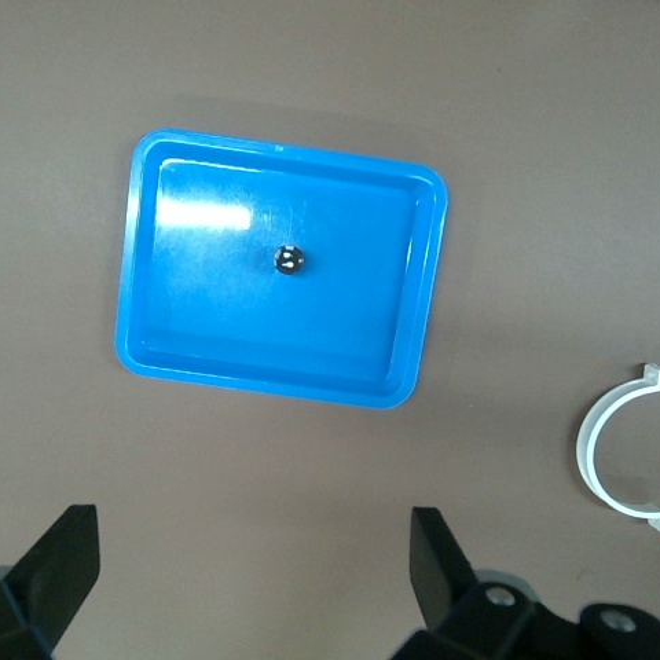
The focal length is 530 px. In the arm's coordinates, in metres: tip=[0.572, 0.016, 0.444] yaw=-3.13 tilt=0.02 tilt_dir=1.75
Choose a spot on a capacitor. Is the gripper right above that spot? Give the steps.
Capacitor: at (292, 259)
Spot straight below the gripper: (277, 348)
Error right in the picture ~ 0.017 m
Error up in the picture ~ 0.099 m
Picture right, in the arm's axes = (cos(yaw), sin(yaw)) = (cos(-3.13), sin(-3.13)) = (-1.000, -0.012)
Picture up, in the arm's axes = (-sin(yaw), cos(yaw)) = (0.012, -1.000)
Move = error right * picture right + error up * picture up = 0.017 * (-1.000, -0.012) + 0.099 * (0.012, -1.000) = (-0.016, -0.099) m
New position = tip + move = (0.572, 0.016) + (-0.016, -0.099) = (0.556, -0.083) m
Length of the move = sqrt((-0.016)**2 + (-0.099)**2) = 0.100 m
Lined up (within 0.02 m)? 0.100 >= 0.02, so no
